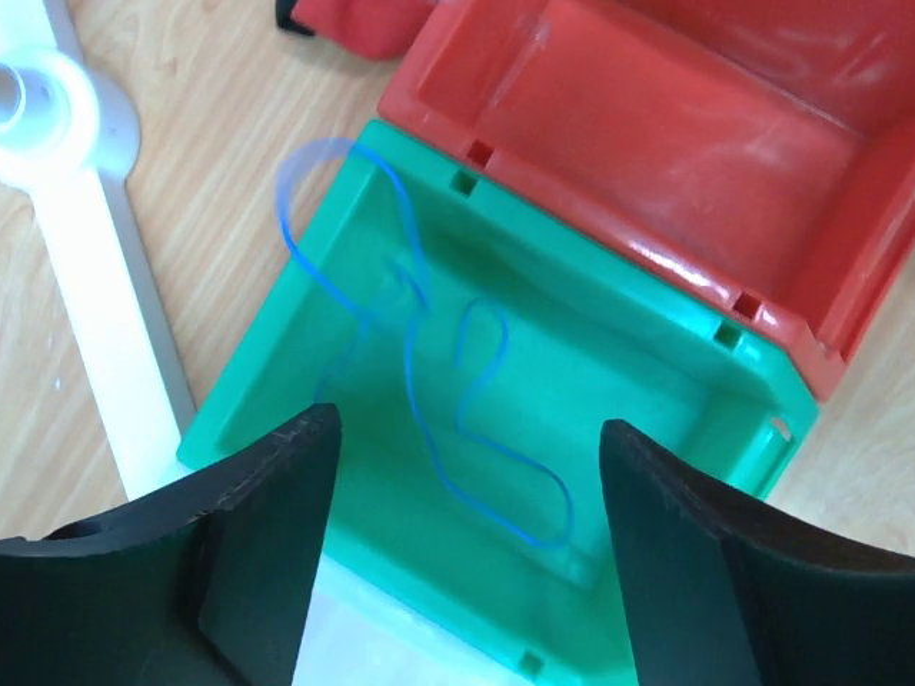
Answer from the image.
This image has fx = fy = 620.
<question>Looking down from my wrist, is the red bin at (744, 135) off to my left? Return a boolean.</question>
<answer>False</answer>
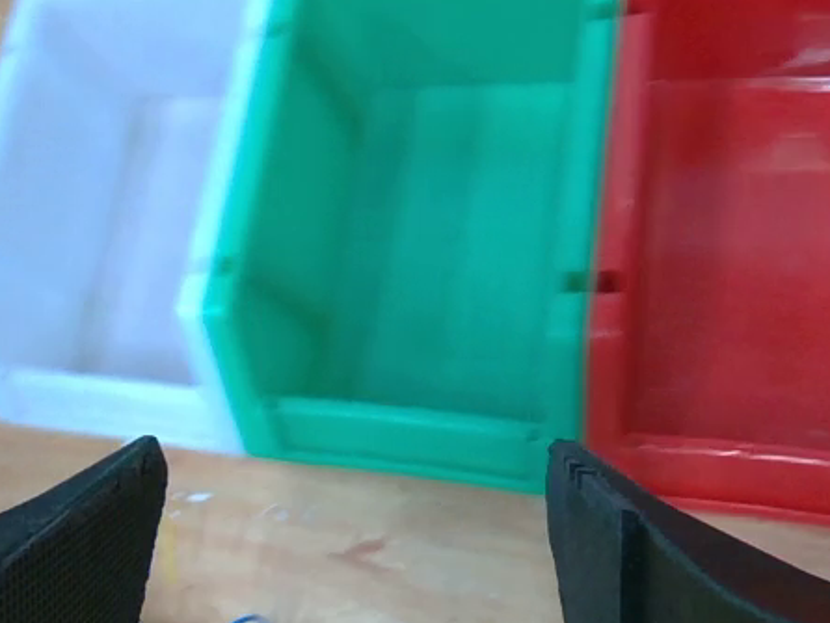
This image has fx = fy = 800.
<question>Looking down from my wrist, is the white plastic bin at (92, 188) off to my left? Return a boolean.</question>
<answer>True</answer>
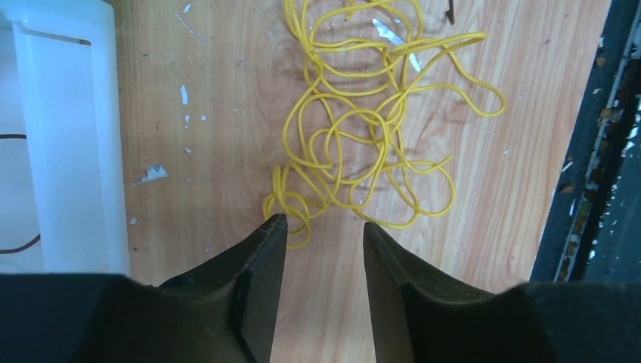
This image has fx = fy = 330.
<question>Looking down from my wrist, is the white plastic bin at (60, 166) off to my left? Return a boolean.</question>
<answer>True</answer>
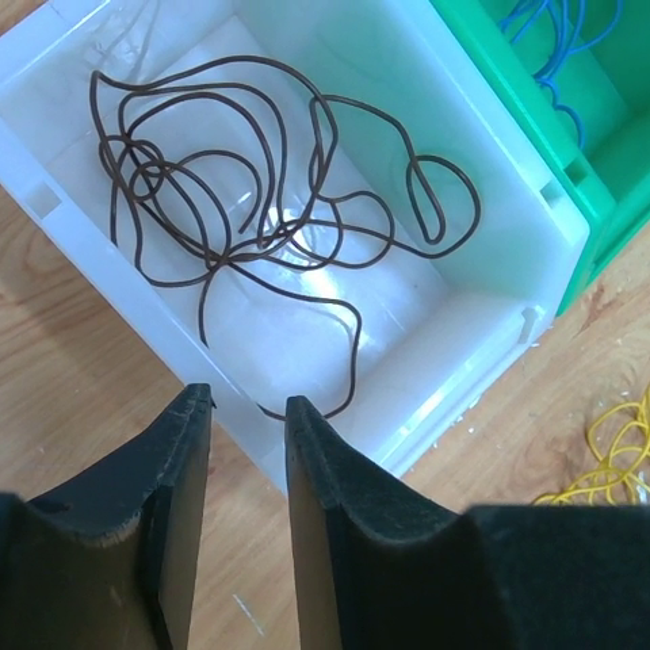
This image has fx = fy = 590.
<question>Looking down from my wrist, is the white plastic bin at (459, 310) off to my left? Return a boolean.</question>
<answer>False</answer>
